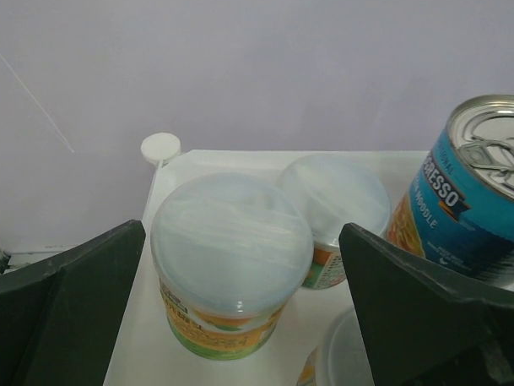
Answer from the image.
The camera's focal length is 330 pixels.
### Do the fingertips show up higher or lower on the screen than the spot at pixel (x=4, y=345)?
Higher.

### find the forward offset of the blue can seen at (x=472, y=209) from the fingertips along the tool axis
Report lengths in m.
0.012 m.

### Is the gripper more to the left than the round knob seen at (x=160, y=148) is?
No.

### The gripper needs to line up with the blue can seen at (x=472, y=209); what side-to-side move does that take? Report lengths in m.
0.114 m to the right.

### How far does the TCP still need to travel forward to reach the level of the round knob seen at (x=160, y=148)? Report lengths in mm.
140 mm.

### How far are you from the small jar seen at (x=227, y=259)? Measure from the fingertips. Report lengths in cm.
1.5 cm.

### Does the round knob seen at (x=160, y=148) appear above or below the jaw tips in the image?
Above.

